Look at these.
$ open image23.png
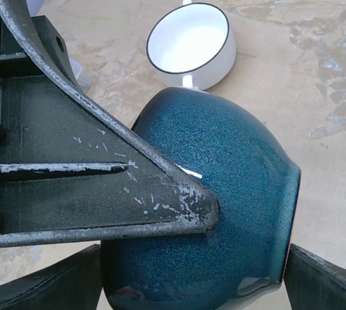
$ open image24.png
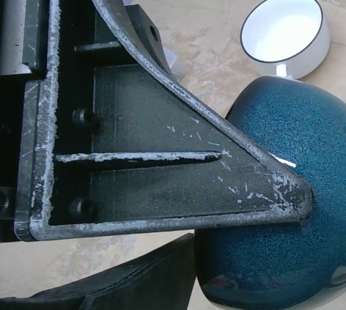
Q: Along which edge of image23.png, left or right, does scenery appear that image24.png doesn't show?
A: right
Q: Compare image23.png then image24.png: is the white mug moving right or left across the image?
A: right
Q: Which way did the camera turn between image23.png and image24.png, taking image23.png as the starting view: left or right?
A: left
